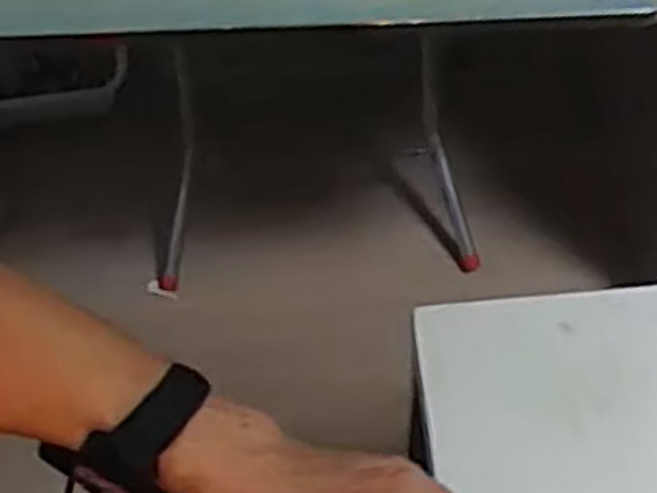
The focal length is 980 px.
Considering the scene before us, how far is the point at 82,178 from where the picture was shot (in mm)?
1138

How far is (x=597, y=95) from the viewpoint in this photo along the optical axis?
1030 mm

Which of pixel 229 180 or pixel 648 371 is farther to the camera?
pixel 229 180

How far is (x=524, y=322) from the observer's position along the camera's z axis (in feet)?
2.051

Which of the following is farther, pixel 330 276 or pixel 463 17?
pixel 330 276

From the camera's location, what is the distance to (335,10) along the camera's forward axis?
27.09 inches

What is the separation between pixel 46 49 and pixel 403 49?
46.1cm

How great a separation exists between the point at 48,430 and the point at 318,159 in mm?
731

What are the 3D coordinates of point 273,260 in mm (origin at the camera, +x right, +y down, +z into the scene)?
(-63, 16, 1158)

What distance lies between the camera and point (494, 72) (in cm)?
107.2

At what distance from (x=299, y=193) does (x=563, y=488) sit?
637 millimetres

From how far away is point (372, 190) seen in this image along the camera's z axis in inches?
45.95

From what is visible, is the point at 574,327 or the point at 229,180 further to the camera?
the point at 229,180

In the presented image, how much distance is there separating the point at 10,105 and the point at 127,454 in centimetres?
87.7

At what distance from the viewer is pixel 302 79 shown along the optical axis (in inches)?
44.93

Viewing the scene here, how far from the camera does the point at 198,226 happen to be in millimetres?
1152

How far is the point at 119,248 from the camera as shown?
113.0 centimetres

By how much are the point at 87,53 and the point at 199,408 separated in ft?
2.857

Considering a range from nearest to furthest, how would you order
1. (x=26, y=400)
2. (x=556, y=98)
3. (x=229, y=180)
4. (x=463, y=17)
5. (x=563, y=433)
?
(x=26, y=400), (x=563, y=433), (x=463, y=17), (x=556, y=98), (x=229, y=180)

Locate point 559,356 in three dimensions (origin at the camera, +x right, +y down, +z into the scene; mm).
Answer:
(148, 70, 620)

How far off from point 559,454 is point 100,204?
0.683 metres

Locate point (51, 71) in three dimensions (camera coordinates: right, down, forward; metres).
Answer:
(-0.344, -0.220, 1.266)

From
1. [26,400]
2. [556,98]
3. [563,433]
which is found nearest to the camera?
[26,400]
